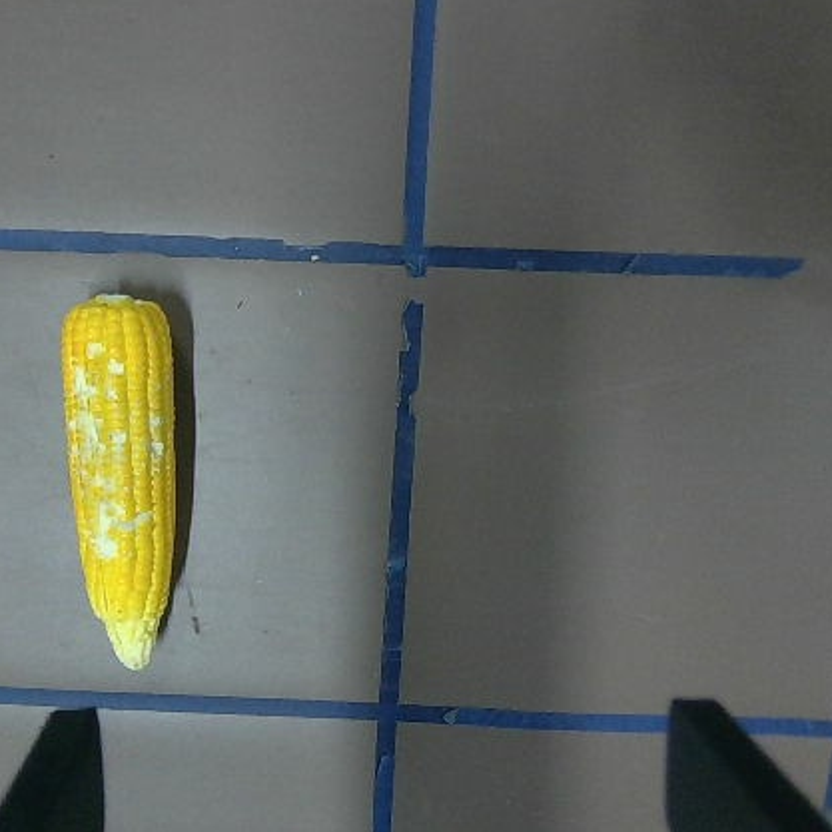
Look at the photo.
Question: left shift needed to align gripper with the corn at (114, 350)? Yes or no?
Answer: yes

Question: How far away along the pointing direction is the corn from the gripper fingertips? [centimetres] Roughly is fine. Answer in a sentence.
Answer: Depth-wise, along the approach, the corn lies in front of the fingers by 25 cm.

